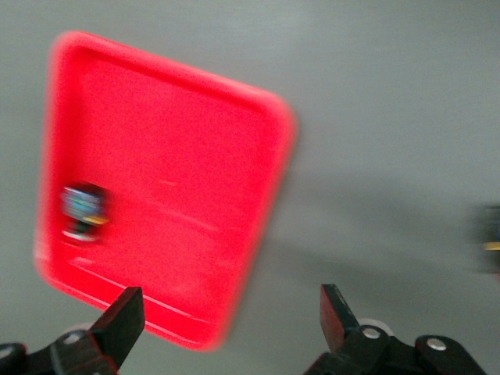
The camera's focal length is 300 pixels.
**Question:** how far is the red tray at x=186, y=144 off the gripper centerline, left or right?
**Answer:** left: 6.6 cm

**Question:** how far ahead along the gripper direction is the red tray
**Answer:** 19.1 cm

